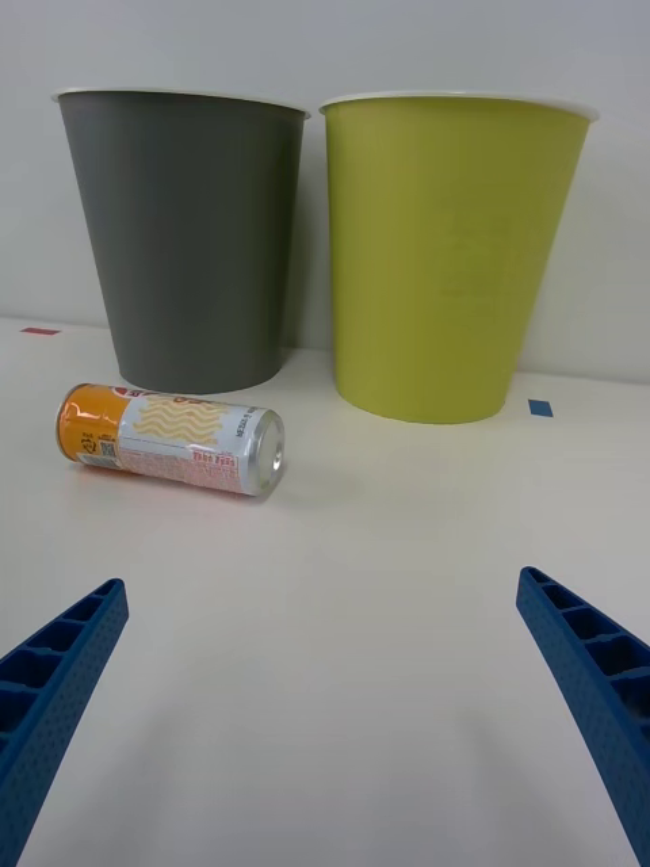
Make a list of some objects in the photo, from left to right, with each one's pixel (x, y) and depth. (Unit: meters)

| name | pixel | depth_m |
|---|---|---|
| dark gray bin | [188, 199] | 0.392 |
| orange and white can | [206, 443] | 0.301 |
| yellow-green bin | [446, 209] | 0.357 |

